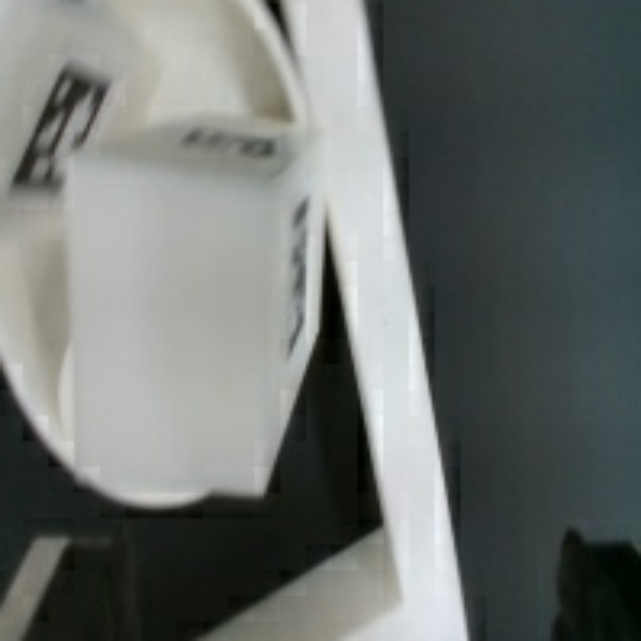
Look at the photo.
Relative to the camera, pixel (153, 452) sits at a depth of 9.6cm.
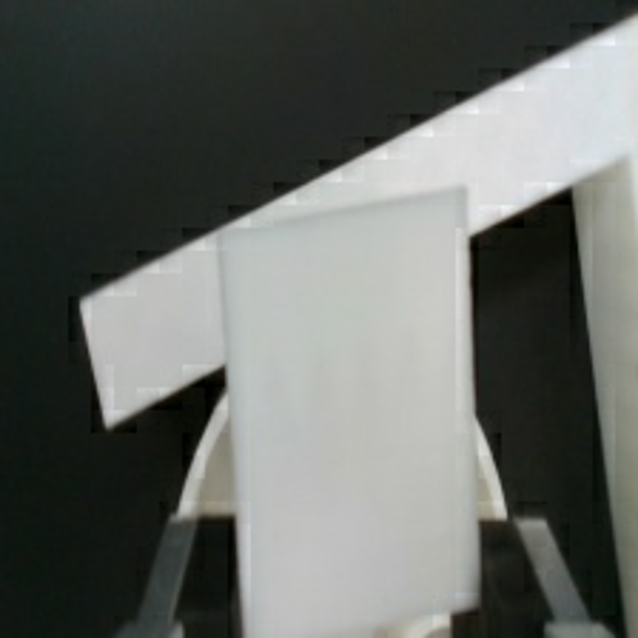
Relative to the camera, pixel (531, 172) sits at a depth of 12.6cm.
